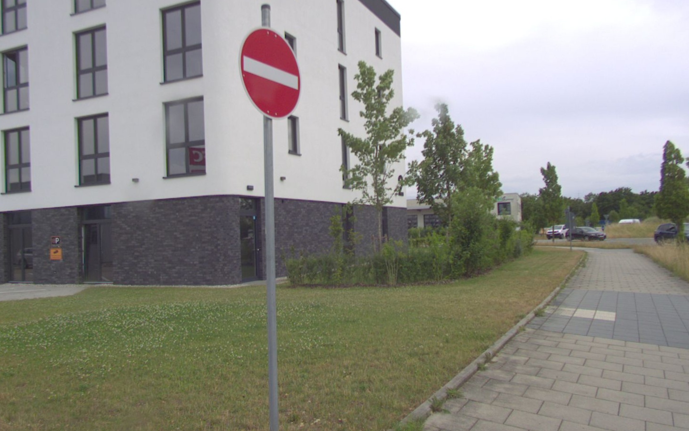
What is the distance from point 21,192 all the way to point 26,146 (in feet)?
6.36

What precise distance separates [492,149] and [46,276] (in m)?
22.3

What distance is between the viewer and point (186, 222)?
50.2 feet

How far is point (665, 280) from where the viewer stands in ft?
45.9

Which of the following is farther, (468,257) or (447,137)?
(447,137)

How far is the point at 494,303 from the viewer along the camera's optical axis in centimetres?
904

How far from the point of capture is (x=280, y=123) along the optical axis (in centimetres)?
1785

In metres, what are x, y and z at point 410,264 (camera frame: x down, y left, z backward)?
(1.26, -1.74, -12.91)

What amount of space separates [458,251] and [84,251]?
1347 cm

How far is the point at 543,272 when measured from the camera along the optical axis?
15726 mm

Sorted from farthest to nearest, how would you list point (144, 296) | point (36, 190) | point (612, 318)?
point (36, 190) > point (144, 296) > point (612, 318)

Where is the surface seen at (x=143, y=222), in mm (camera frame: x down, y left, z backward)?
(220, 6959, -15876)

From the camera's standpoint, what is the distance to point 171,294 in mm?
13248

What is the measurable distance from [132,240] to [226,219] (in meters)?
3.83

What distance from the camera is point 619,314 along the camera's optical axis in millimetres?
8306

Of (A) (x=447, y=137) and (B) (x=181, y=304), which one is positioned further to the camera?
(A) (x=447, y=137)

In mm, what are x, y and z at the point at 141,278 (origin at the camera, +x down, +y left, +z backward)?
(2124, 7068, -15898)

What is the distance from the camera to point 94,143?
1688 centimetres

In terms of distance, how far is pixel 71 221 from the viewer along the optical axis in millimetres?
16870

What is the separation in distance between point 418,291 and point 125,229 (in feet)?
35.0

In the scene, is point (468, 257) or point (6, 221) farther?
point (6, 221)

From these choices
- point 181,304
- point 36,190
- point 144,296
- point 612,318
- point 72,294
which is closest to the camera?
point 612,318

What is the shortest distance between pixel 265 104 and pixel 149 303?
9488mm
